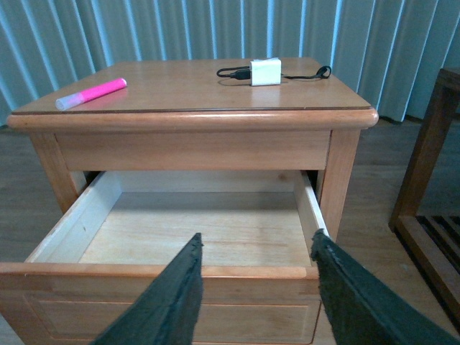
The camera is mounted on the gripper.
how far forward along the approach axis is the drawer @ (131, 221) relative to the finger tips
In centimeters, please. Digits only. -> 30.8
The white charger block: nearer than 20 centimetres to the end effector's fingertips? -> no
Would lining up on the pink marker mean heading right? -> no
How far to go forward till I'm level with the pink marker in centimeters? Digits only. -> 30.3
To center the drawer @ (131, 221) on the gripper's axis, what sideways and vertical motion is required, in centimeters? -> 17.8 left, 24.1 down
